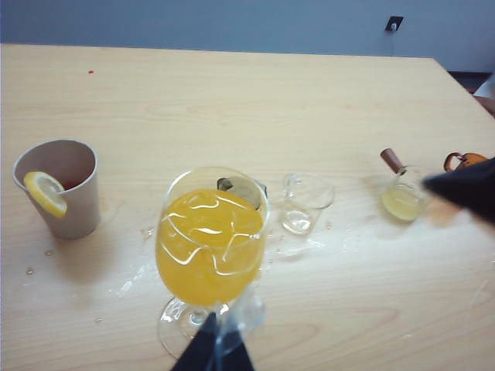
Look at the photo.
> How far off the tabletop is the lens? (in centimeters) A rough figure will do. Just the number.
37
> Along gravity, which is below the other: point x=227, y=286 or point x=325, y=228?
point x=325, y=228
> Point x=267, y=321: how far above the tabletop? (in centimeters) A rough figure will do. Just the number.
0
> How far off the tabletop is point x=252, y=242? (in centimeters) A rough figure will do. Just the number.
18
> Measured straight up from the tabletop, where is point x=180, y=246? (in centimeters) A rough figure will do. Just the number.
18
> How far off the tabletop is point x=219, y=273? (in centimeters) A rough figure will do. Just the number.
18
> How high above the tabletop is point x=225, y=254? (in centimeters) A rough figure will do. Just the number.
18
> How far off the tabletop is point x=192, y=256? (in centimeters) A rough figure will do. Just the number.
18
